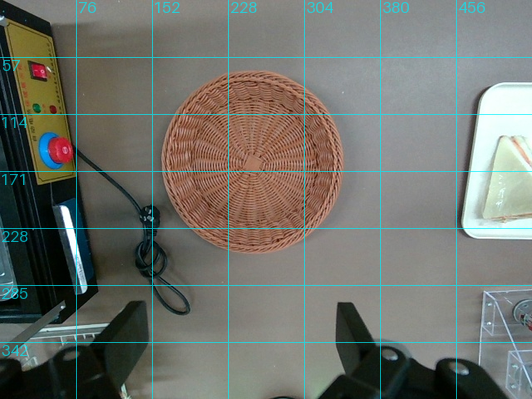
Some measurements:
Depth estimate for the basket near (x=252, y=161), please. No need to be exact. 0.55 m
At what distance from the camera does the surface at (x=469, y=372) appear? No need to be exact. 0.09 m
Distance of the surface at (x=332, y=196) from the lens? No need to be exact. 0.52 m
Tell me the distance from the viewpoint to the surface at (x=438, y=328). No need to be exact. 0.63 m
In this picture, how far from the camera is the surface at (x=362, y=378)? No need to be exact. 0.09 m
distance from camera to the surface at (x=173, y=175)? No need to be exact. 0.54 m
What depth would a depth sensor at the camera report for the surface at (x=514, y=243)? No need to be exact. 0.58 m
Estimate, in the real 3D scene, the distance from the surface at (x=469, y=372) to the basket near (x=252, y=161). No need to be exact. 0.49 m
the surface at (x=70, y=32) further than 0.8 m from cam nope
